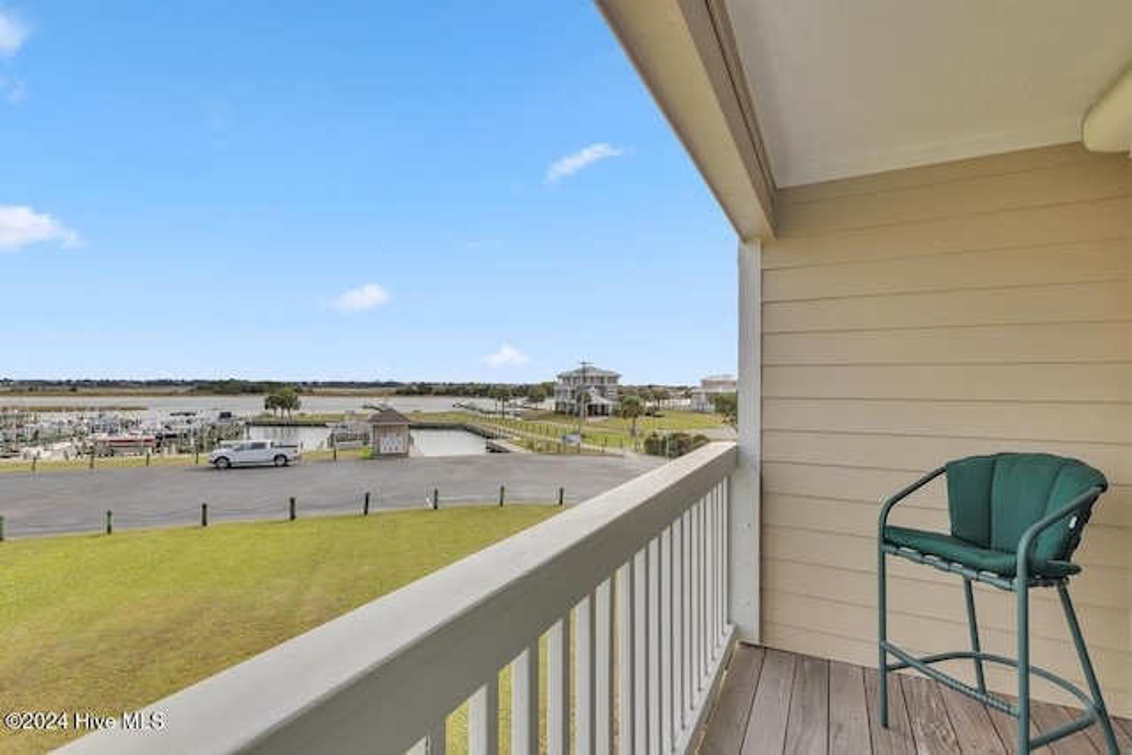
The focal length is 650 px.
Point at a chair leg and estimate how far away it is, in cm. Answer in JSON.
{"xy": [881, 639], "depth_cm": 256.1}
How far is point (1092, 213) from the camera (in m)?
2.642
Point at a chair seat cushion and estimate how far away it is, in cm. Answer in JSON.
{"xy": [973, 554], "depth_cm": 223.0}
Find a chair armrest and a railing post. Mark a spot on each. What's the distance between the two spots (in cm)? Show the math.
Chair armrest: pixel (1047, 524), depth ≈ 200.9 cm
Railing post: pixel (745, 460), depth ≈ 322.0 cm
Difference across the image ≈ 59.8 cm
Depth difference = 322.0 - 200.9 = 121.1 cm
Distance = sqrt(difference across the image^2 + depth difference^2) = sqrt(59.8^2 + 121.1^2) = 135.1 cm
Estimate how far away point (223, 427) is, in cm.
162.9
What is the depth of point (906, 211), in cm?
296.4
